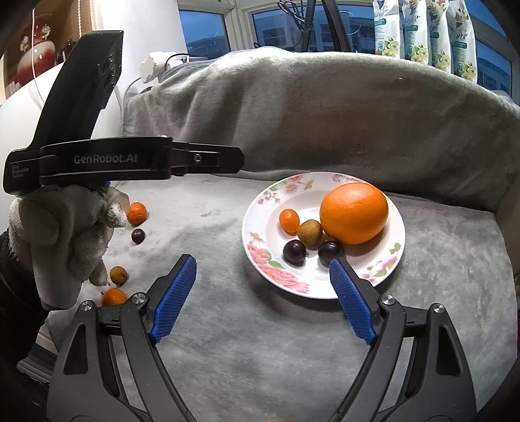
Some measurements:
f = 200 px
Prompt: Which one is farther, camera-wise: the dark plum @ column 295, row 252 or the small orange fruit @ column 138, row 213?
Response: small orange fruit

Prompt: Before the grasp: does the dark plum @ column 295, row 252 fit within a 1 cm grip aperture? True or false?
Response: False

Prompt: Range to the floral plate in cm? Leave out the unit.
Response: 16.8

